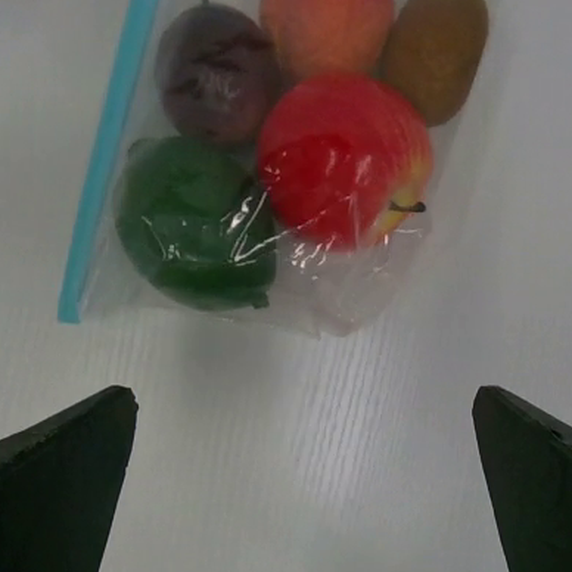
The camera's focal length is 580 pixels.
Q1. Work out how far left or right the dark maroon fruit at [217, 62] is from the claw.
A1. left 4.0 centimetres

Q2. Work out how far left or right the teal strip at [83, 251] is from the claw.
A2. left 11.0 centimetres

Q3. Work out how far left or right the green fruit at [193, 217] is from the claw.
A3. left 4.8 centimetres

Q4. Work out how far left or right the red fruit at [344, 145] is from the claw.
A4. right 1.5 centimetres

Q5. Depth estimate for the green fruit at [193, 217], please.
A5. 24.3 centimetres

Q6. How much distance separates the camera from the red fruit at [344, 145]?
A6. 23.9 centimetres

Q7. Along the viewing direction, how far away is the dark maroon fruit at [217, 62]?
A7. 25.6 centimetres

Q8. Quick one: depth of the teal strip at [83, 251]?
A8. 28.1 centimetres

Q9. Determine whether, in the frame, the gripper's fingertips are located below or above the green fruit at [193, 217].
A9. below

